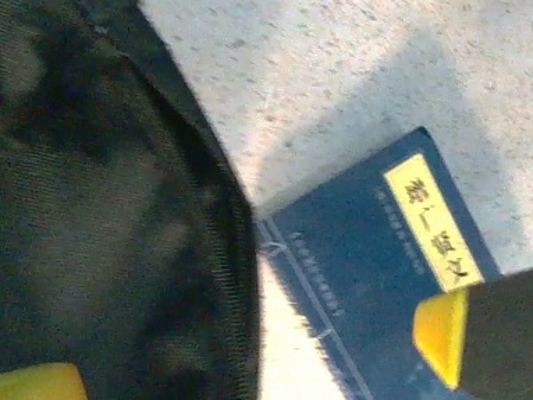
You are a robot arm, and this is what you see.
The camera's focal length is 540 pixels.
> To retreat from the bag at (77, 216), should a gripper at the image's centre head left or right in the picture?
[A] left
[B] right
[B]
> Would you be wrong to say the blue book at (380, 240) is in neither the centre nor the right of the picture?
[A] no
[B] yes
[B]
